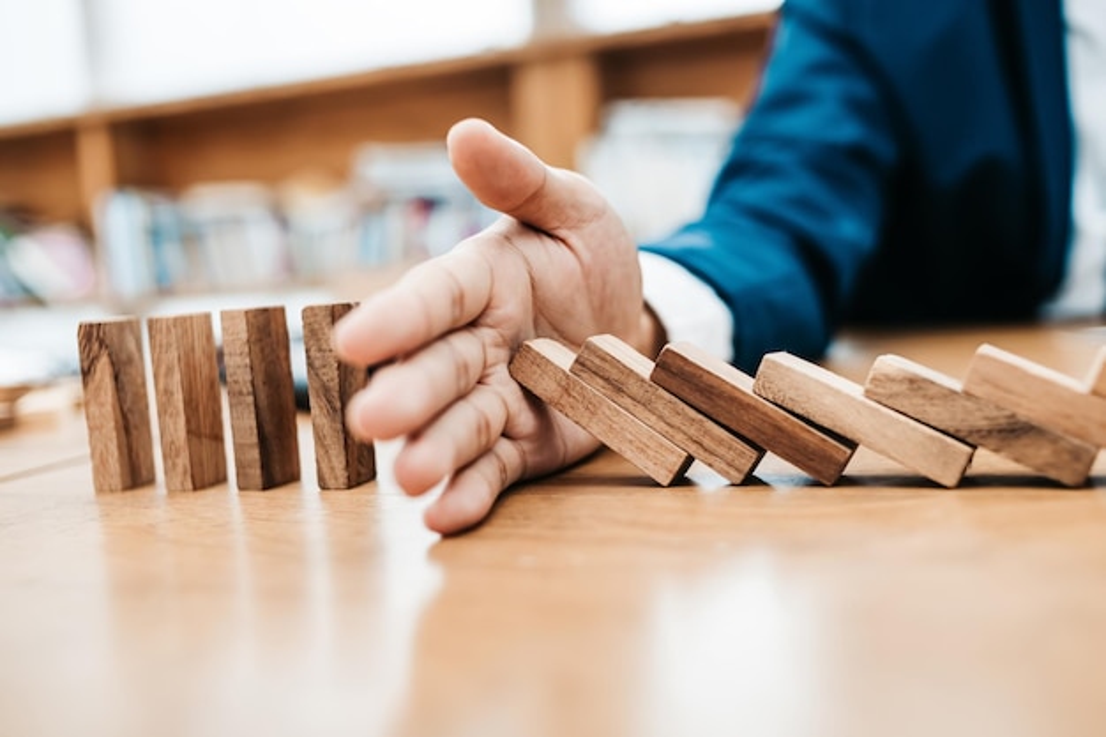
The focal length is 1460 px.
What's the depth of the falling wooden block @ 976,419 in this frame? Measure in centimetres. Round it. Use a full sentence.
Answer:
The falling wooden block @ 976,419 has a depth from the camera of 44 cm.
